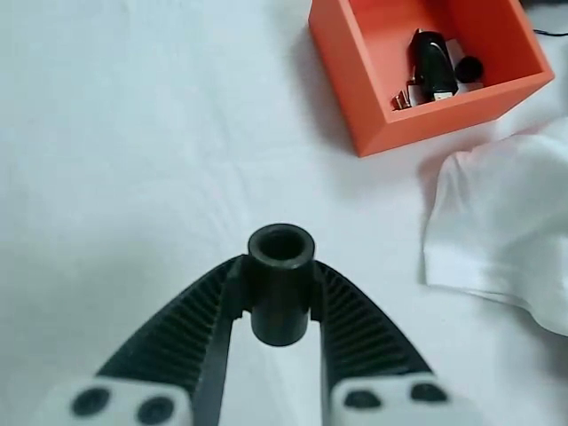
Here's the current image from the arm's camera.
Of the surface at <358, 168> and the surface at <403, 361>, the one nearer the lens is the surface at <403, 361>.
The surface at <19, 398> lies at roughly 19.7 centimeters from the camera.
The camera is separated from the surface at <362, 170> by 24.0 centimeters.
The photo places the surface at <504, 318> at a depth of 23.0 centimeters.
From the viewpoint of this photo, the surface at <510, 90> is 20.6 centimeters away.
